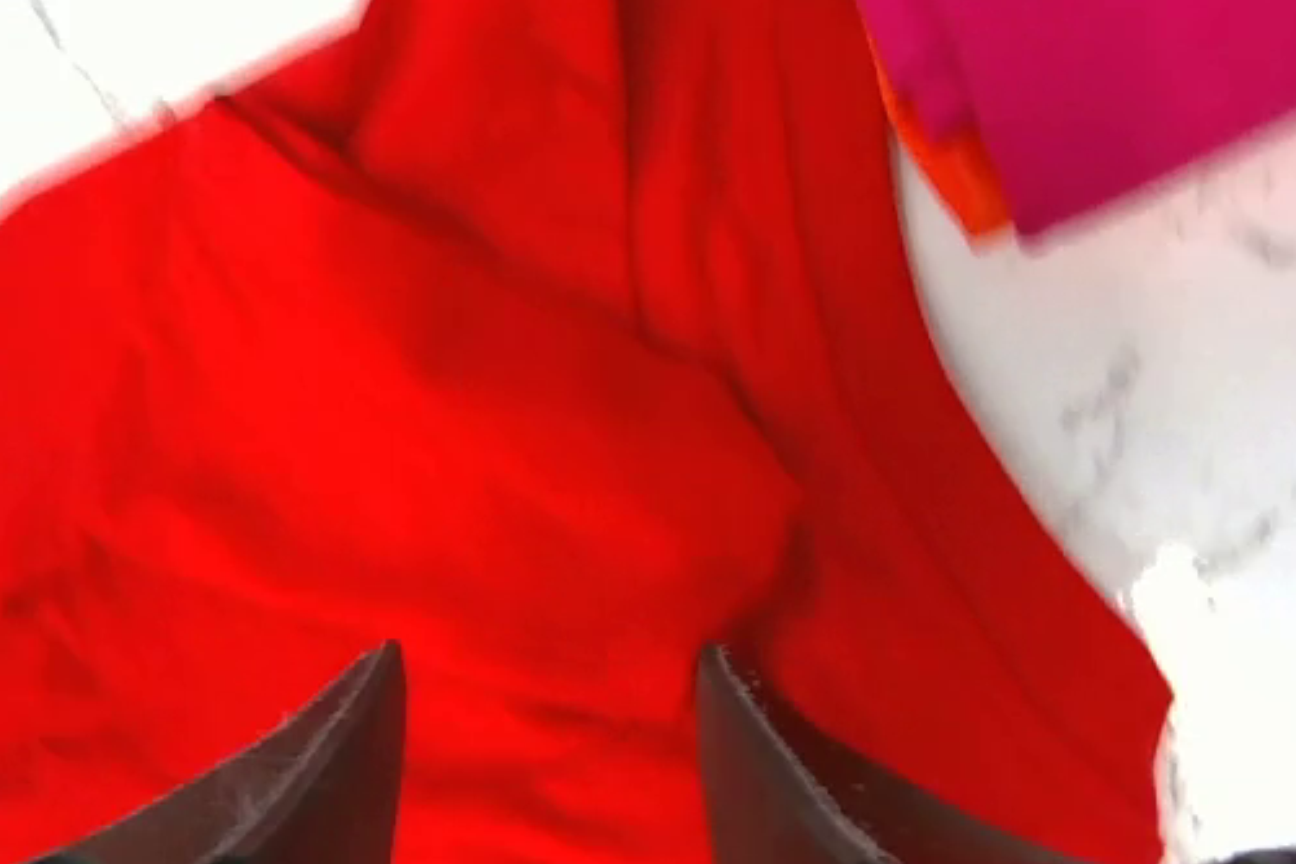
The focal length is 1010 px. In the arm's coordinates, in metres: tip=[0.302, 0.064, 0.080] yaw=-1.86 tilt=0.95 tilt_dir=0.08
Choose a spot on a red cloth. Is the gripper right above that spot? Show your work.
Red cloth: pixel (495, 342)
Spot straight below the gripper: (691, 638)
Offset right in the picture ≈ -0.044 m
Offset up in the picture ≈ 0.063 m
Picture right, in the arm's axes = (cos(yaw), sin(yaw)) = (cos(-1.86), sin(-1.86)) = (-0.285, -0.958)
Picture up, in the arm's axes = (-sin(yaw), cos(yaw)) = (0.958, -0.285)
Move = offset right × picture right + offset up × picture up = -0.044 × (-0.285, -0.958) + 0.063 × (0.958, -0.285) = (0.073, 0.024) m
New position = tip + move = (0.302, 0.064) + (0.073, 0.024) = (0.375, 0.088) m
Distance to move = √(0.073² + 0.024²) = 0.077 m
Lined up (within 0.02 m)? 0.077 ≥ 0.02, so no
